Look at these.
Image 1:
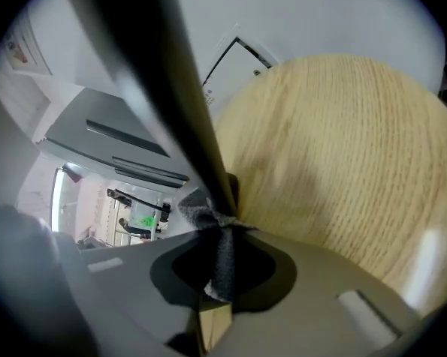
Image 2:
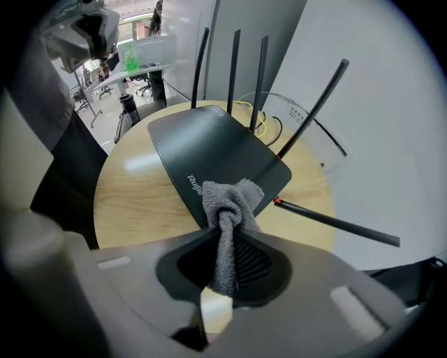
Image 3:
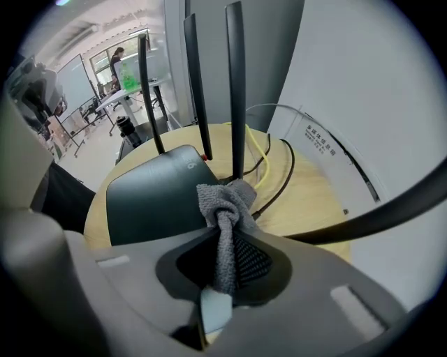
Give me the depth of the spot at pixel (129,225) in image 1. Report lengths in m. 0.854m
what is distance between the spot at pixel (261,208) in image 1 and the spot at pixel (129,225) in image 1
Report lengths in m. 1.253m
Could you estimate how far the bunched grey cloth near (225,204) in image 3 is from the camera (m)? 0.109m
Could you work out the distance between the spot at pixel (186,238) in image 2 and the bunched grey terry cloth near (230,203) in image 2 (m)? 0.055m
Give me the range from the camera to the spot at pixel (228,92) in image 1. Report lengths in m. 0.268m
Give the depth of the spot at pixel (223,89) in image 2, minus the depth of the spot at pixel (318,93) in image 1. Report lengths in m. 0.328m
